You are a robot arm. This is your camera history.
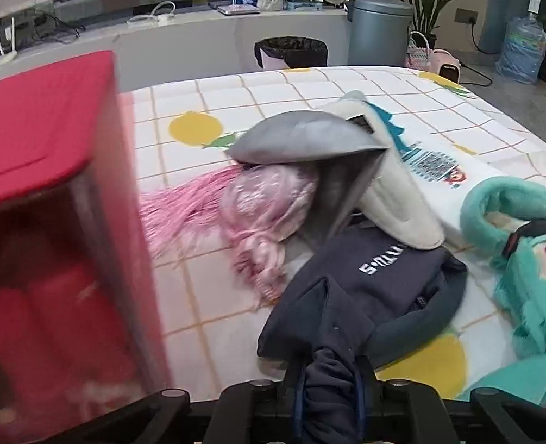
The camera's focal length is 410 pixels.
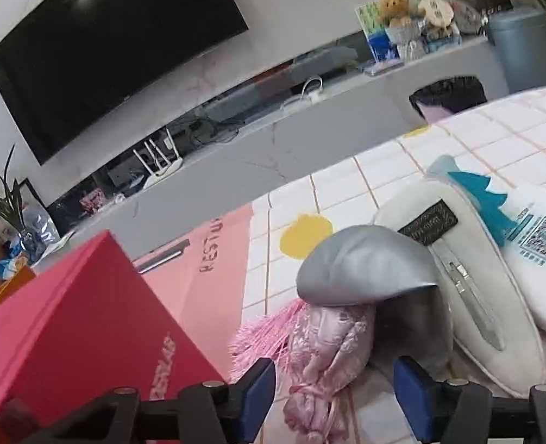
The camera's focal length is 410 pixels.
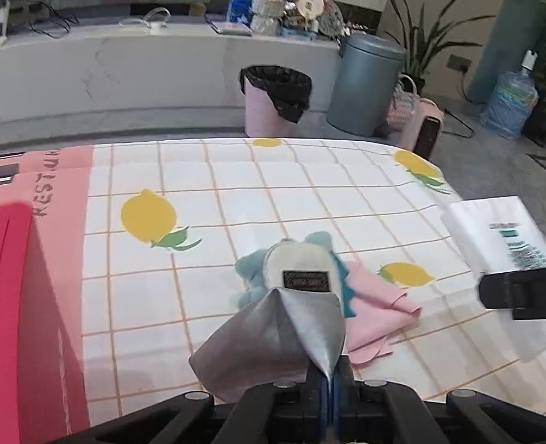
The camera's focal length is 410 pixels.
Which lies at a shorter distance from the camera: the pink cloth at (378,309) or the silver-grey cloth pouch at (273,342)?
The silver-grey cloth pouch.

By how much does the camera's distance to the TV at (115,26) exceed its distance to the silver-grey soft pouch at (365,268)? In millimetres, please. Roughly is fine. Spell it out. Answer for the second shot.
One thousand three hundred fifty-seven millimetres.

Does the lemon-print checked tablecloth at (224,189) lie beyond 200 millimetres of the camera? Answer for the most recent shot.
Yes.

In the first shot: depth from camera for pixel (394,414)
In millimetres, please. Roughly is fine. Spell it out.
Eighty-seven millimetres.

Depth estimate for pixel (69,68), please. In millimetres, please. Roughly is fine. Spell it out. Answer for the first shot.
One hundred thirty-five millimetres.

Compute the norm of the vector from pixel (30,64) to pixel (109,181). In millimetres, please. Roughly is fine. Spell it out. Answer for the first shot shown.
One thousand five hundred fifty-six millimetres.

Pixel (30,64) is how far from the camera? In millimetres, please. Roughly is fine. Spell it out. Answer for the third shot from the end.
One thousand two hundred forty-one millimetres.

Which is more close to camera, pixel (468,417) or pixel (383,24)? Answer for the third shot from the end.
Pixel (468,417).

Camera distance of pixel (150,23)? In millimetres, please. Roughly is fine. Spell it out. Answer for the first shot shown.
One thousand four hundred seventeen millimetres.

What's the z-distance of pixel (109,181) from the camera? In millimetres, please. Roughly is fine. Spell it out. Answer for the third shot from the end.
One hundred four millimetres.

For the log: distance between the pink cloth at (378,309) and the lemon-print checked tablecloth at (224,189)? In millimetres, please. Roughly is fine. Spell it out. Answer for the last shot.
One hundred seventy-nine millimetres.

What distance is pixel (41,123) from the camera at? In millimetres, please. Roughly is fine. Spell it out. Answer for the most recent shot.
One thousand three hundred thirteen millimetres.

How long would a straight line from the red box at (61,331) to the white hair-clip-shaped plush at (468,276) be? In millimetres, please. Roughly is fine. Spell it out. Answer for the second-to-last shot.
One hundred sixty-five millimetres.

